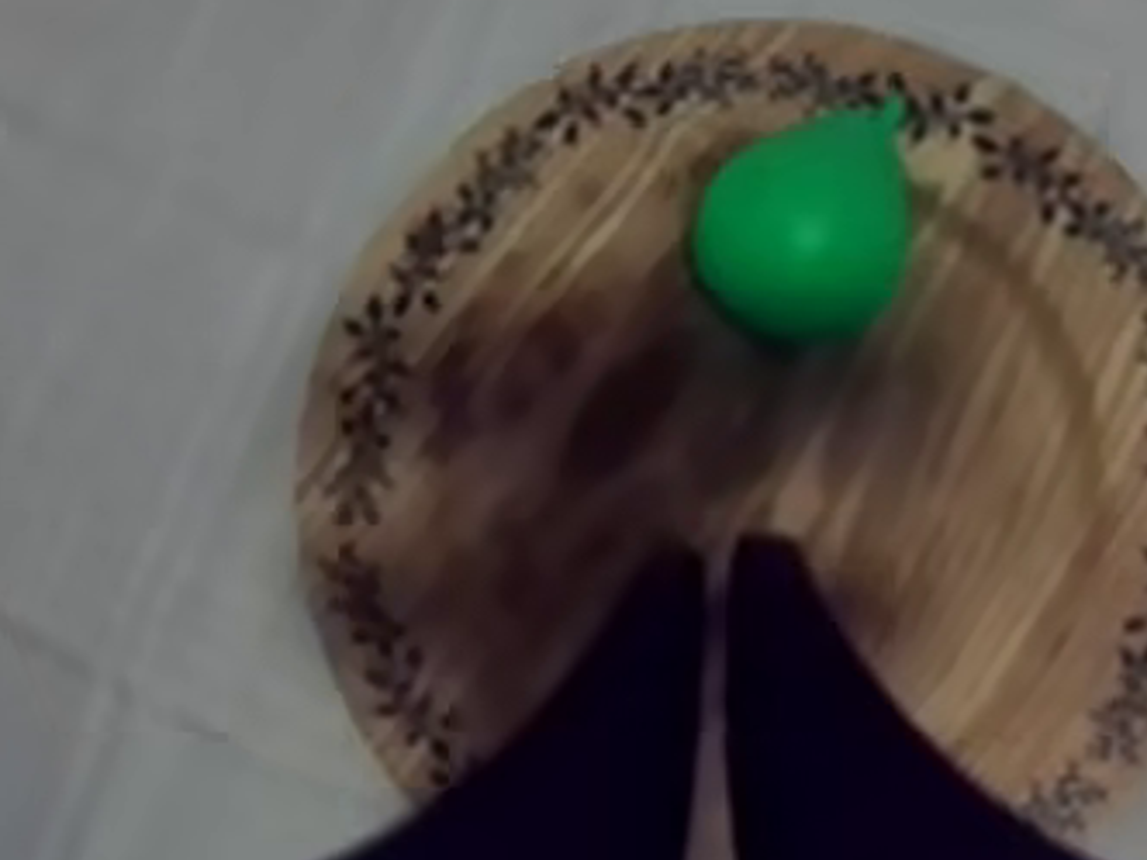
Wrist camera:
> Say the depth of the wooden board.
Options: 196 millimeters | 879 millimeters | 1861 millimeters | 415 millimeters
415 millimeters
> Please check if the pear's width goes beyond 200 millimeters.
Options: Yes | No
No
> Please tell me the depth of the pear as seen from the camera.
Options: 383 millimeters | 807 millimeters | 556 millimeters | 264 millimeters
383 millimeters
